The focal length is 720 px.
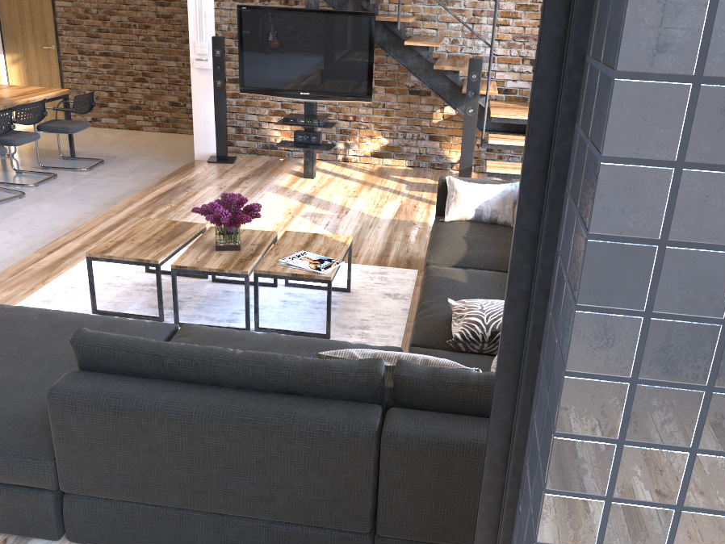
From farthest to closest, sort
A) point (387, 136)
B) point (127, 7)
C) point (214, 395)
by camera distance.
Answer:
point (127, 7) → point (387, 136) → point (214, 395)

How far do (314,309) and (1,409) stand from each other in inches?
76.3

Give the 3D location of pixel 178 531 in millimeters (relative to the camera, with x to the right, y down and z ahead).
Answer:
(-556, 786, 2167)

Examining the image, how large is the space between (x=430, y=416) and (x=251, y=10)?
508cm

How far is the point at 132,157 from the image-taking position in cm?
816

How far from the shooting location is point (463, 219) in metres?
4.45

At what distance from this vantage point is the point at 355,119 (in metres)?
7.35

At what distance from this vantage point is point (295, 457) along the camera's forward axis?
201cm

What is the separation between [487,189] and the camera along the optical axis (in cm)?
443

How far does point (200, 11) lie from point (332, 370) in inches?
240

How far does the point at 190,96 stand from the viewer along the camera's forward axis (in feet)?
30.6

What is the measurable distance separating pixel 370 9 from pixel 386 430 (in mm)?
5283

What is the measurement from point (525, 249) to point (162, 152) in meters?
8.32

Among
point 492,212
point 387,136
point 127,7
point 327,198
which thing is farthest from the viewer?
point 127,7

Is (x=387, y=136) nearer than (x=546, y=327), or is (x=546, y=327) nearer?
(x=546, y=327)

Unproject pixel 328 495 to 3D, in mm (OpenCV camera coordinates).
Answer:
(-98, 638, 2041)

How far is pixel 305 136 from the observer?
657 centimetres

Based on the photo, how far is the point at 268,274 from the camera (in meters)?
3.62

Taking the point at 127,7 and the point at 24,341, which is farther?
the point at 127,7

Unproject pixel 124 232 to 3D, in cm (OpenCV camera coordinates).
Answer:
(-134, -23, 407)

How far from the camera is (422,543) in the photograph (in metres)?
2.06

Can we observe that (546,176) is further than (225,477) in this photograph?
No

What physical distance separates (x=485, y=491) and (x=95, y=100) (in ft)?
32.4
